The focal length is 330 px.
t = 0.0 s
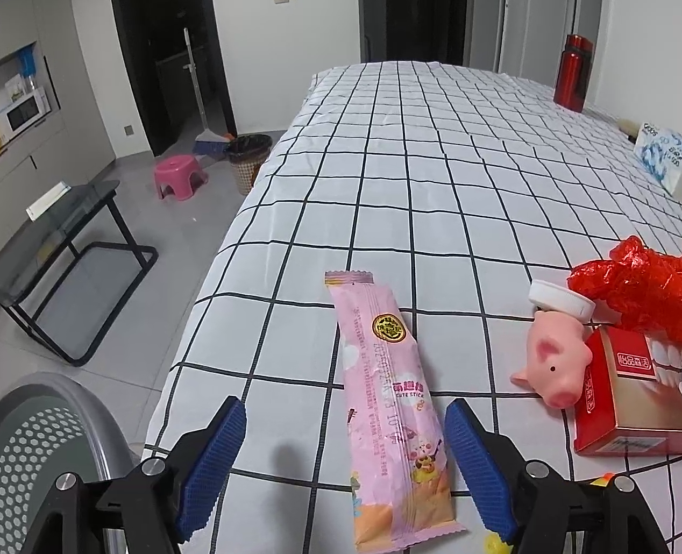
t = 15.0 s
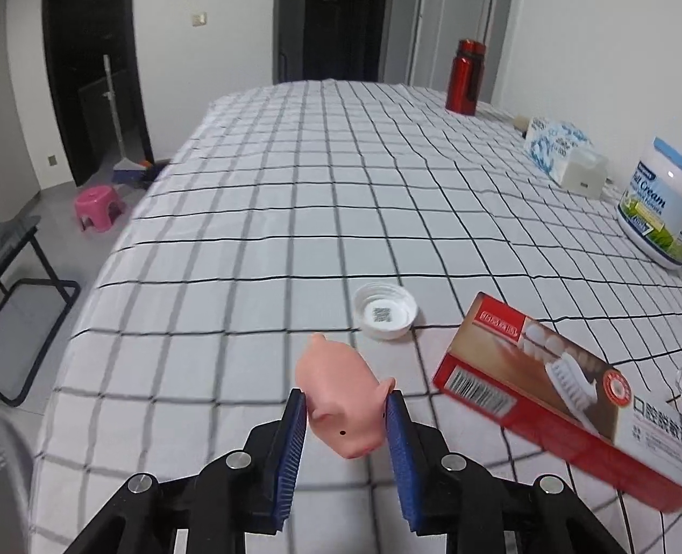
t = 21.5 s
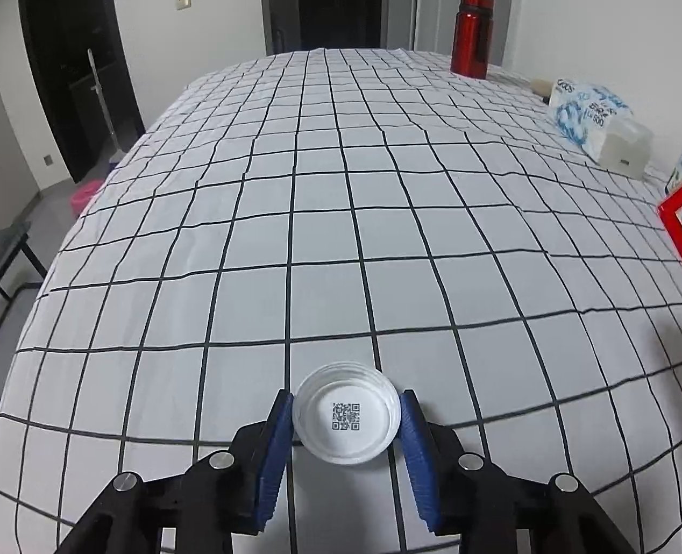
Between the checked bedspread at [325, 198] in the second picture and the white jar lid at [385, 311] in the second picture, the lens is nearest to the white jar lid.
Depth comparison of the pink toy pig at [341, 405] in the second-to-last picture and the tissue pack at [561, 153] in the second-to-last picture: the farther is the tissue pack.
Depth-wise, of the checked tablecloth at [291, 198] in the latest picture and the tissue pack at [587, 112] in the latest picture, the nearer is the checked tablecloth.
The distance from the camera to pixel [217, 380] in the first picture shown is 14.7 cm.
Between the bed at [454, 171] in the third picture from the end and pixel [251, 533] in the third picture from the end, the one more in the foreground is pixel [251, 533] in the third picture from the end.
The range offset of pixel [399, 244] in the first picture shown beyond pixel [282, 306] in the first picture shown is 3.1 cm.
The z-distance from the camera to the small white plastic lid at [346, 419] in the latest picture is 11.6 cm.
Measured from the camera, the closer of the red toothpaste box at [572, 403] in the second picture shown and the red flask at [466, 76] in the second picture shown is the red toothpaste box.
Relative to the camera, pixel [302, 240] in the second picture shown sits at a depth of 26.0 cm.
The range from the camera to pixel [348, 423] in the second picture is 10.2 cm.
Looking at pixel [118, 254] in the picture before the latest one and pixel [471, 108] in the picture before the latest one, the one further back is pixel [471, 108] in the picture before the latest one.
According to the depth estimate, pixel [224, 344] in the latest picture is 14.3 cm from the camera.
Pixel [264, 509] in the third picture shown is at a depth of 6.4 cm.
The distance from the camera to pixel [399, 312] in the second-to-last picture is 20.7 cm.
